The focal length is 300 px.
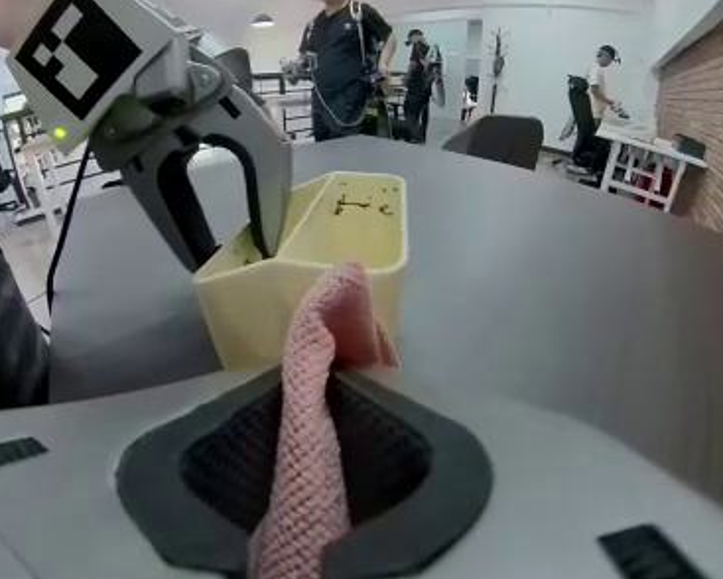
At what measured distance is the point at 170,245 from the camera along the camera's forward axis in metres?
0.172

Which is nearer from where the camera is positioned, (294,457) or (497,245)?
(294,457)

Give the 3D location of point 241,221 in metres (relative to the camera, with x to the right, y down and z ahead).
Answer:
(-0.166, -0.090, 0.380)

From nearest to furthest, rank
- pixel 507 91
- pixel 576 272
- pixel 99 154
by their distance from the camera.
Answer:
pixel 99 154
pixel 576 272
pixel 507 91

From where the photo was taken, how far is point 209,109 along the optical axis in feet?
0.418

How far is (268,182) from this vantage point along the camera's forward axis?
16.0 centimetres

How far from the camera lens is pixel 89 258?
0.891 ft

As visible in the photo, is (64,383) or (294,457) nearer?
(294,457)

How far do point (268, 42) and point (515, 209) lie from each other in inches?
235.22

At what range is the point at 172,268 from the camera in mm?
276

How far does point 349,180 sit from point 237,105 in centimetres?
9.8

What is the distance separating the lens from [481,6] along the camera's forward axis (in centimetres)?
316.7

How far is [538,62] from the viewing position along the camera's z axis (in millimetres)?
3267

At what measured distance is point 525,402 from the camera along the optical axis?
0.191 metres

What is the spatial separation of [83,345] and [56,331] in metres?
0.042

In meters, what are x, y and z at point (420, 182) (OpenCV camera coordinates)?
(0.112, -0.191, 0.516)

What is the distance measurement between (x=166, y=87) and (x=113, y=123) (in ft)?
0.169

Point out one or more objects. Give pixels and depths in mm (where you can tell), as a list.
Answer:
- box [310, 253]
- pink knitted cloth [304, 457]: 87 mm
